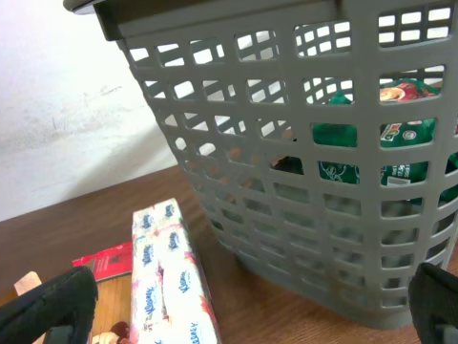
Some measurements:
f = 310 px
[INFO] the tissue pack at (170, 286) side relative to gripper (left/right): Left.
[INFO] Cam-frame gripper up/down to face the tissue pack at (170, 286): Down.
